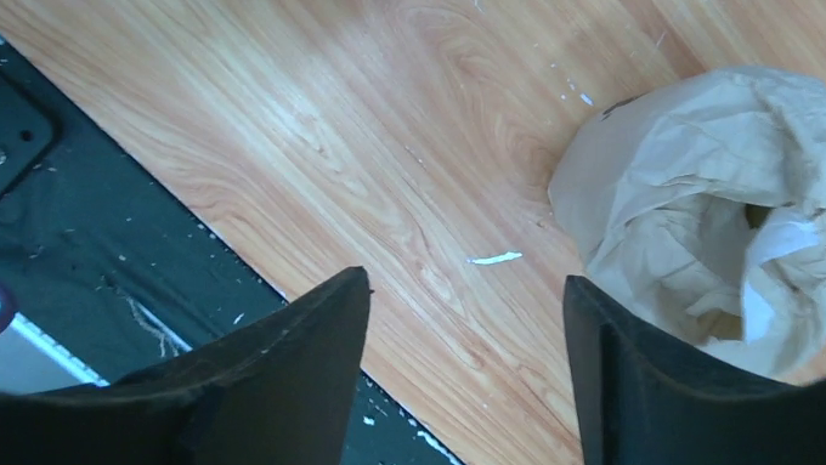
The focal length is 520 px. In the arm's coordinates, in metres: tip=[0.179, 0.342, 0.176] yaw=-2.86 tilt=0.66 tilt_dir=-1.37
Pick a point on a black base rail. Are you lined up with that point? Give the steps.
Black base rail: pixel (49, 234)
Going straight down, the gripper lands at: (460, 190)
Offset right in the image ≈ -0.238 m
Offset up in the image ≈ -0.023 m
Image right, in the arm's axes = (cos(yaw), sin(yaw)) = (cos(-2.86), sin(-2.86)) = (-0.961, -0.278)
Image up, in the arm's axes = (-sin(yaw), cos(yaw)) = (0.278, -0.961)
Move = offset right × image right + offset up × image up = -0.238 × (-0.961, -0.278) + (-0.023) × (0.278, -0.961) = (0.222, 0.088) m
New position = tip + move = (0.179, 0.342) + (0.222, 0.088) = (0.401, 0.430) m
Distance to move = √(0.222² + 0.088²) = 0.239 m
Lined up (within 0.02 m)? 0.239 ≥ 0.02, so no
